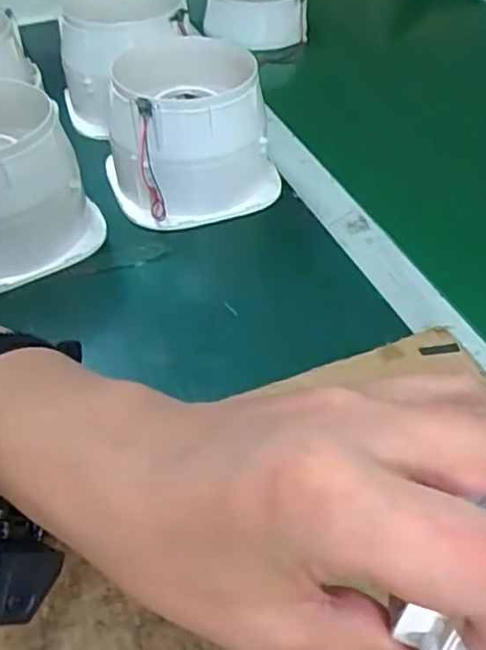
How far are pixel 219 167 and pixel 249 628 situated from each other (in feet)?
1.261

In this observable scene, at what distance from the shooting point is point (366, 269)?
0.486 meters

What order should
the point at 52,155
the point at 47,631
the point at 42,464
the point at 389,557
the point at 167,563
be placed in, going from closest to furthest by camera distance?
the point at 389,557, the point at 167,563, the point at 42,464, the point at 47,631, the point at 52,155

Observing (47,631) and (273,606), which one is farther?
(47,631)

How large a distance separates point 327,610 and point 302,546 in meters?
0.041

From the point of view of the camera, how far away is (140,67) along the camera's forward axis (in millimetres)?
550

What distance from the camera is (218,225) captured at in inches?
20.30

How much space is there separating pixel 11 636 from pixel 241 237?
323 mm

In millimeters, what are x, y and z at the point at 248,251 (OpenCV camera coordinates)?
(4, -59, 511)

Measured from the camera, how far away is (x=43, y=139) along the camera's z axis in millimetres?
442

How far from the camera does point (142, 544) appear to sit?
173 millimetres

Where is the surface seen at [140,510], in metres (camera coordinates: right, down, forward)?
(-0.028, 0.051, 0.178)

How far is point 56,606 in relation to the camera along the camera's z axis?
0.997ft

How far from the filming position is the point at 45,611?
0.302 metres

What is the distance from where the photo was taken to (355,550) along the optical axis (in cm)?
14.1

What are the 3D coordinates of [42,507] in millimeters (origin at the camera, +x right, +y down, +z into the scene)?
(-62, 56, 199)

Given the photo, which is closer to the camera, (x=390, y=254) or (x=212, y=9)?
(x=390, y=254)

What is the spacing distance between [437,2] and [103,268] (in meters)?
0.780

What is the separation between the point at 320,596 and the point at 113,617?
158 millimetres

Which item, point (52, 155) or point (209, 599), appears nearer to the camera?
point (209, 599)

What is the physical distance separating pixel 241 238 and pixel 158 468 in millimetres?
349

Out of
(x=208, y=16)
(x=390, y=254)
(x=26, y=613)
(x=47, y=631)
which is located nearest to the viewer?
(x=26, y=613)

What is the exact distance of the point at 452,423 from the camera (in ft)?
0.542
